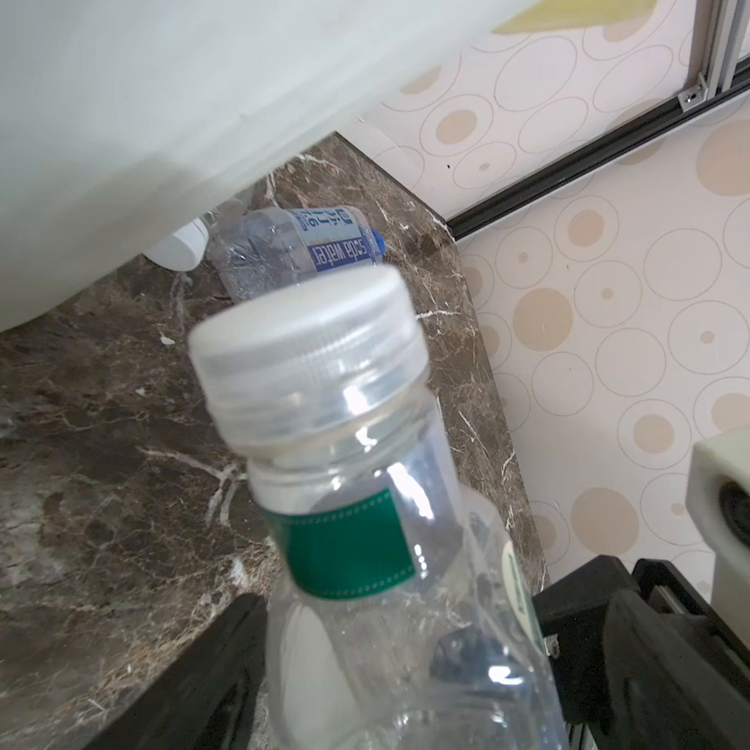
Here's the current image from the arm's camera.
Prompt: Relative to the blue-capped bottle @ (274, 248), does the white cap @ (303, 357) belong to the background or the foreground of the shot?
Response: the foreground

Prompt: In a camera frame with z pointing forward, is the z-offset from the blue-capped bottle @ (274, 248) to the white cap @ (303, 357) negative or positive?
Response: negative

